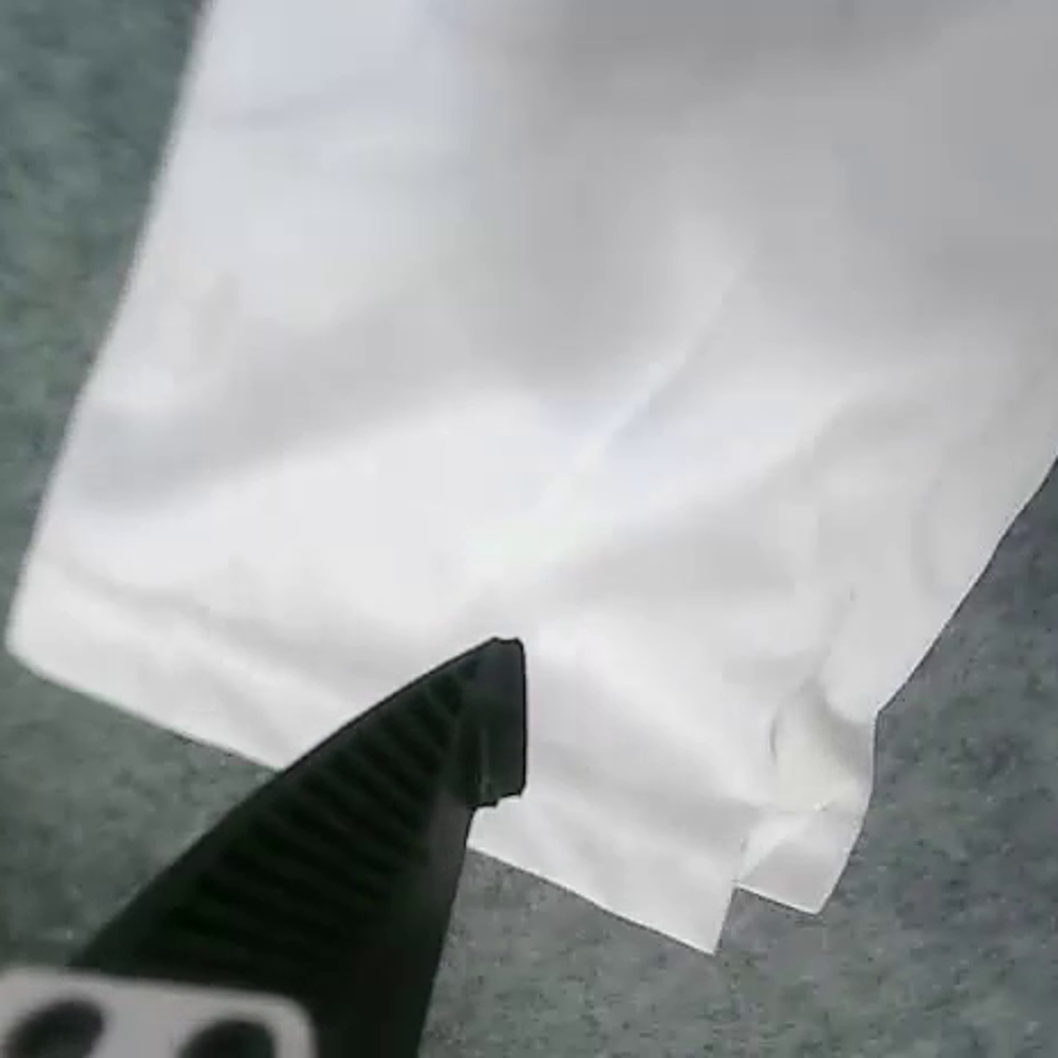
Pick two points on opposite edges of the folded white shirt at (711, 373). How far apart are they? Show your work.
Physical size ≈ 16.4 cm
Opposite edges: (166, 161), (1031, 497)
Size in pixels = sqrt((1031 - 166)^2 + (497 - 161)^2) = 928 px
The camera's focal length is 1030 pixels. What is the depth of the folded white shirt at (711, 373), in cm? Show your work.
Distance from the camera = focal length * physical size / size in pixels = 1030 * 16.4 / 928 = 18.2 cm
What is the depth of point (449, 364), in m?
0.189
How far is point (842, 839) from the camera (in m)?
0.210
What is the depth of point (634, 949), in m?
0.226
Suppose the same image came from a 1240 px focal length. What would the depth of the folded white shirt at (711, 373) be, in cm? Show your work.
Distance from the camera = focal length * physical size / size in pixels = 1240 * 16.4 / 928 = 21.9 cm
